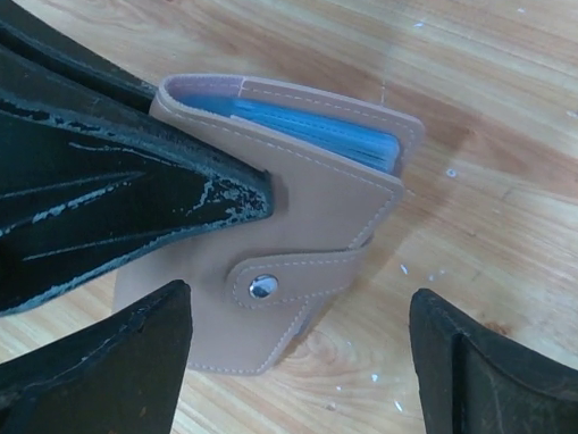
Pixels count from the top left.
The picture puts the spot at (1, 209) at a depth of 4 inches.
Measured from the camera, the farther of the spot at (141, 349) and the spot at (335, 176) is the spot at (335, 176).
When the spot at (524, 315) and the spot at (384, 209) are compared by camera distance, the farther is the spot at (524, 315).
